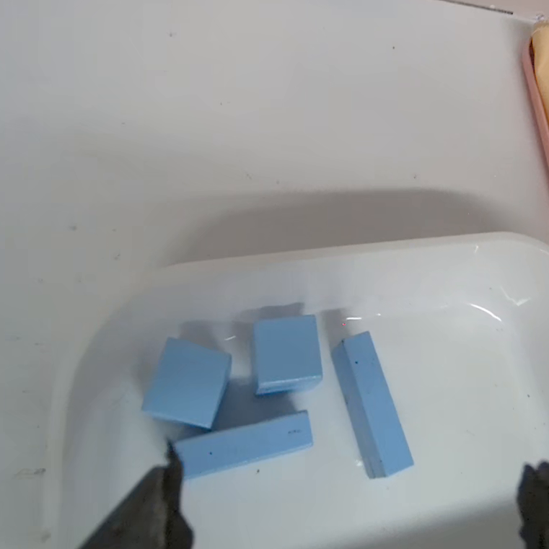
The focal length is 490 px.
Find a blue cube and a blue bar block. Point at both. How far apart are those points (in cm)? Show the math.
Blue cube: pixel (185, 392), depth ≈ 21.1 cm
Blue bar block: pixel (377, 428), depth ≈ 22.5 cm
Gap in the image plane ≈ 8.7 cm
Depth gap = 22.5 - 21.1 = 1.4 cm
Distance = sqrt(gap in the image plane^2 + depth gap^2) = sqrt(8.7^2 + 1.4^2) = 8.8 cm
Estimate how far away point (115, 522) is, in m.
0.08
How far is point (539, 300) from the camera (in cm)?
26.8
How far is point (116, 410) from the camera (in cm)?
22.5
